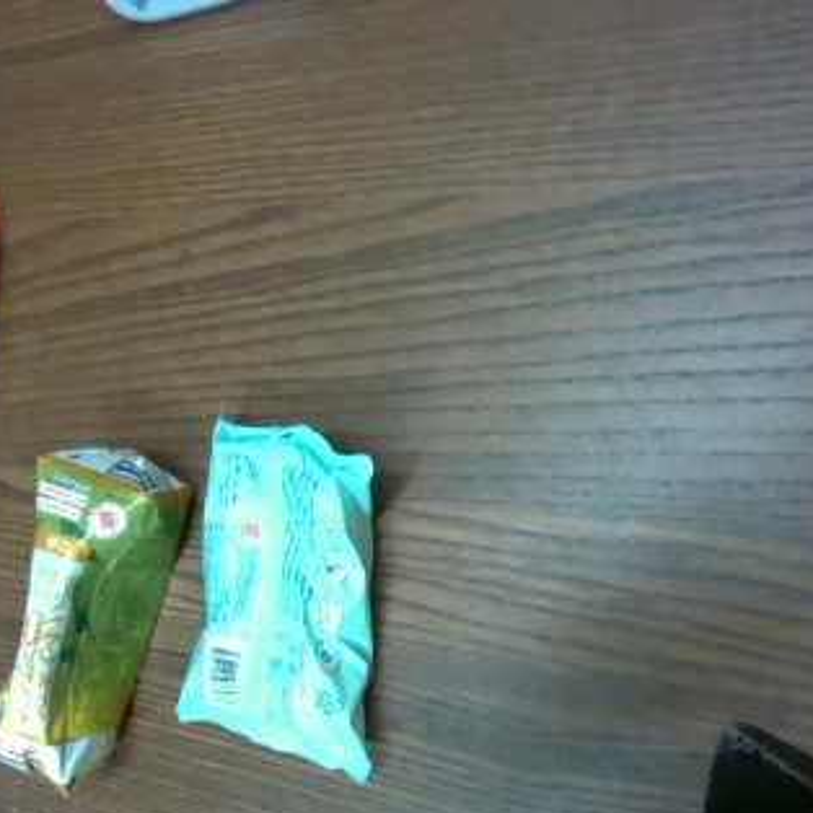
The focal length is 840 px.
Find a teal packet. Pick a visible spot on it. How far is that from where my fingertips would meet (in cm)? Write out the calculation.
Where the fingertips would meet: pixel (293, 771), depth ≈ 9.5 cm
Teal packet: pixel (283, 656), depth ≈ 31.5 cm
Forward = object depth − fingertip depth = 31.5 − 9.5 = 22.0 cm
Right of the fingertips ≈ -0.4 cm
Down from the fingertips ≈ 3.8 cm
Total distance = √(forward² + right² + down²) = √(22.0² + (-0.4)² + 3.8²) = 22.3 cm
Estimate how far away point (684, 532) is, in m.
0.285
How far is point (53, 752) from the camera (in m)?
0.331
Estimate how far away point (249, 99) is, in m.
0.365
